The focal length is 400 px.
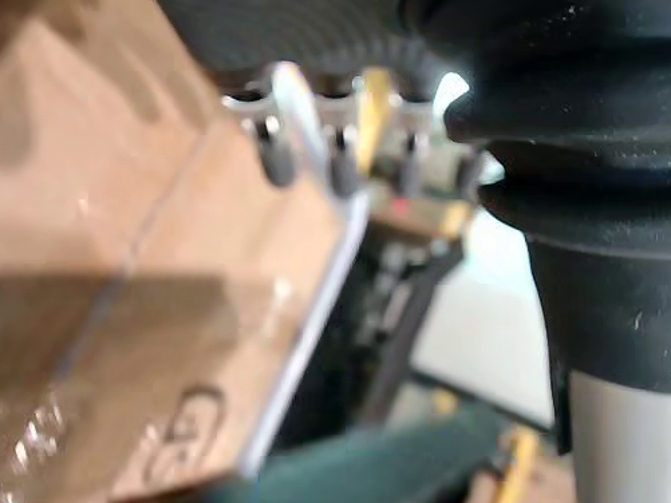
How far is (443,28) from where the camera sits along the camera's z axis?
0.063m

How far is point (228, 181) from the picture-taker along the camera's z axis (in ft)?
0.720

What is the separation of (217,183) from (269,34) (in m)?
0.137

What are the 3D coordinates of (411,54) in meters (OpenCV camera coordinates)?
(0.017, -0.043, 0.091)

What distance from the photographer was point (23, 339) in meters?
0.149

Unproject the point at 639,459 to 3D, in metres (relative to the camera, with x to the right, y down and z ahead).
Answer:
(0.057, 0.039, 0.071)

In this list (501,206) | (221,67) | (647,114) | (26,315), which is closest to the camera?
(647,114)

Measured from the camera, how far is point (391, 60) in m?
0.095

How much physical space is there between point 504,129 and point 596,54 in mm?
13

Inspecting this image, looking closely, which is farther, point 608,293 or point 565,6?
point 608,293

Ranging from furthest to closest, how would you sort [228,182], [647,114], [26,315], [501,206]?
[228,182]
[26,315]
[501,206]
[647,114]

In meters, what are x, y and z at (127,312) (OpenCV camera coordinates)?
(-0.094, 0.028, 0.191)

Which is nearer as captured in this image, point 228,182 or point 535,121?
point 535,121

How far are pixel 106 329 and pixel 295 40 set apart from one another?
0.154 meters

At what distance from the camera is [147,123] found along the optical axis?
164mm

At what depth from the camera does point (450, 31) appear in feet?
0.206

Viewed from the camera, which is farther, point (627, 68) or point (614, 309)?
point (614, 309)

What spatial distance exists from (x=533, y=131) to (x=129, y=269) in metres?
0.174

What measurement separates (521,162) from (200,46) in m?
0.072

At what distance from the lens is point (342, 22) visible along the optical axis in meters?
0.078

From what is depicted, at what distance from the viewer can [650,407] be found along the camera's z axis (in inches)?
2.66

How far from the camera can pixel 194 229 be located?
21.2cm

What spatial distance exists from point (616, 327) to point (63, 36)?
0.528 ft
